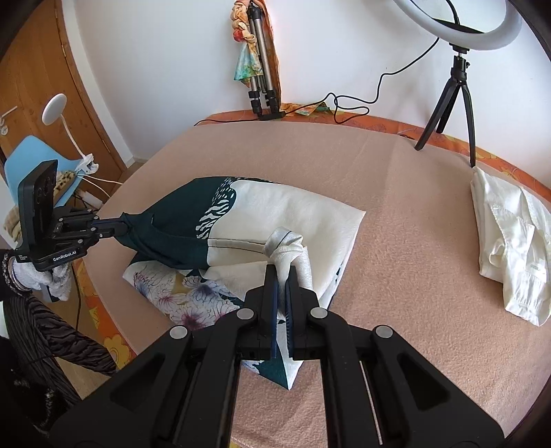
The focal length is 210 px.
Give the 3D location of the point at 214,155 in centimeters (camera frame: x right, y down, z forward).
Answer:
(-13.1, -13.0, 41.9)

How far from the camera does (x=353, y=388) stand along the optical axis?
1.72 inches

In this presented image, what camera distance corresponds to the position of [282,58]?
1.366ft

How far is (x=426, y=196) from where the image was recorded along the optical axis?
23.9 centimetres

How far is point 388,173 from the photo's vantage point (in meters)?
0.28

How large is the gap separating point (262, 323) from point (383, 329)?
1.91 inches

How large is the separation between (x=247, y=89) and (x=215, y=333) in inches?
24.96

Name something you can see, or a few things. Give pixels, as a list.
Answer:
- crumpled white shirt [510,242]

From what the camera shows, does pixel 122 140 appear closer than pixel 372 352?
No

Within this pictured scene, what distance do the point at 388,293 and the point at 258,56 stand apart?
1.715ft

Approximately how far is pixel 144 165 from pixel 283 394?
0.60 meters

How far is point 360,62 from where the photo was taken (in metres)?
0.34

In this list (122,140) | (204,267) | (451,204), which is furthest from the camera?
(122,140)

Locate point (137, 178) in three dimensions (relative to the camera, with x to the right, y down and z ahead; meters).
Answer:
(-0.359, -0.102, 0.460)

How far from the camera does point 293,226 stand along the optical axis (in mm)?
205

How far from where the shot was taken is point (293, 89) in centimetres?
47.5

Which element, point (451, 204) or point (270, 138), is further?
point (270, 138)

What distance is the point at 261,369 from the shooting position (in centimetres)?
14.5
